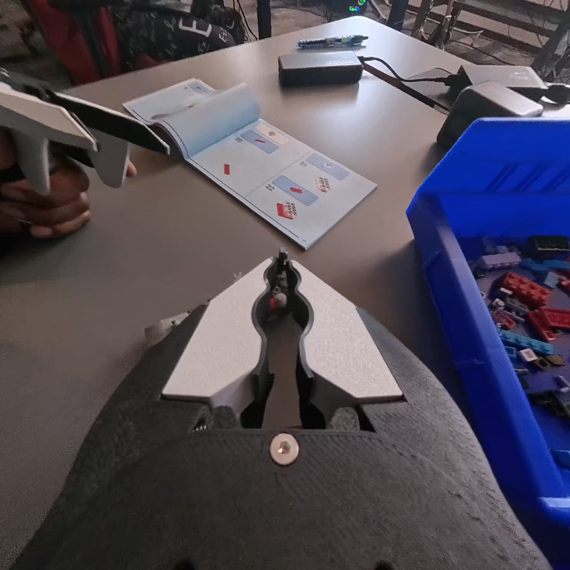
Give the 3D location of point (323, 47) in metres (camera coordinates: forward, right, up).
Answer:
(0.457, 0.073, 0.453)

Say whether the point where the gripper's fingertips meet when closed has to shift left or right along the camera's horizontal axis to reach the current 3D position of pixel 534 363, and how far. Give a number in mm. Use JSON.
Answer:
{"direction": "right", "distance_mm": 183}

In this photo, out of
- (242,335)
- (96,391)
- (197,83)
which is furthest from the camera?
(197,83)

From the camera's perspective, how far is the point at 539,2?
6.202ft

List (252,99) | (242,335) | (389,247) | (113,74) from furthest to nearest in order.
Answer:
(113,74) > (252,99) > (389,247) > (242,335)

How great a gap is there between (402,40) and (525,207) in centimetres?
49.9

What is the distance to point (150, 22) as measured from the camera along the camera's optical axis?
0.846 meters

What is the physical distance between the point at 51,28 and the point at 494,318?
1.453 m

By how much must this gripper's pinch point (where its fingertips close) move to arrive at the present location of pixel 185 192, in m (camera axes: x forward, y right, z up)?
(0.116, -0.110, 0.090)

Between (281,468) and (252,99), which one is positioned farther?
(252,99)

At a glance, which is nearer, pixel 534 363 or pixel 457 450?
pixel 457 450

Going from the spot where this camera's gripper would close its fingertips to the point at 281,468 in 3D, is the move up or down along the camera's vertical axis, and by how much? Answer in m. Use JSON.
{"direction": "down", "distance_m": 0.052}

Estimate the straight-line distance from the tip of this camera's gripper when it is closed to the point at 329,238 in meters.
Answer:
0.102

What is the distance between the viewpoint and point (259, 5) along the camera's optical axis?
153.8cm

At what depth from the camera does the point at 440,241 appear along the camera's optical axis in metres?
0.172

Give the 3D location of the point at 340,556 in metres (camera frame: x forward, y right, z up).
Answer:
(0.038, 0.009, -0.043)

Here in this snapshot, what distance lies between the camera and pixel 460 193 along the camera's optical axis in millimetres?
196

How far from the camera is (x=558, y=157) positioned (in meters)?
0.171

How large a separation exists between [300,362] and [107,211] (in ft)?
0.925

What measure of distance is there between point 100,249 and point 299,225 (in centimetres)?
19.5

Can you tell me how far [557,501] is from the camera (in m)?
0.103

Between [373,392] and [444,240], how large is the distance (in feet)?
0.497

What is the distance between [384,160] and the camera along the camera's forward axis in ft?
0.972

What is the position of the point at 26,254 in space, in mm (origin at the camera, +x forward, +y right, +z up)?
(227, -245, 29)

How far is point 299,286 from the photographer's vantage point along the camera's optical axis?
0.359 feet

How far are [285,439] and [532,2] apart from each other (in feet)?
11.661

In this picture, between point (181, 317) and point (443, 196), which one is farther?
point (443, 196)
